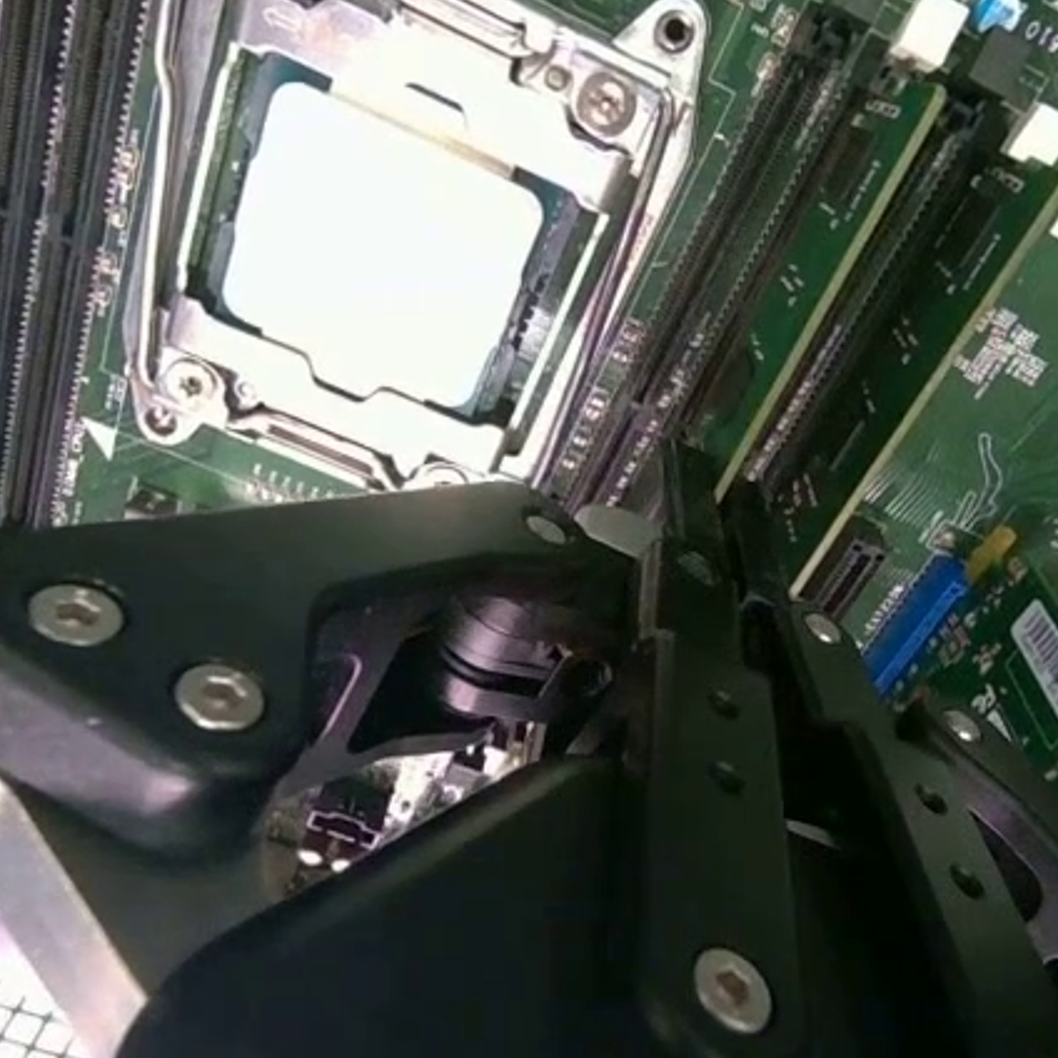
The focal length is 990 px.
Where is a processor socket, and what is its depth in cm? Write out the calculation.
Pixel: (415, 205)
Opposite edges: (155, 196), (646, 256)
Apparent size = sqrt((646 - 155)**2 + (256 - 196)**2) = 495 px
True size ~ 7.7 cm
Depth = focal length * true size / apparent size = 990 * 7.7 / 495 = 15.4 cm
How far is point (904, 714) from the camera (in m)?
0.119
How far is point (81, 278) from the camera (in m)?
0.161
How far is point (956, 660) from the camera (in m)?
0.171
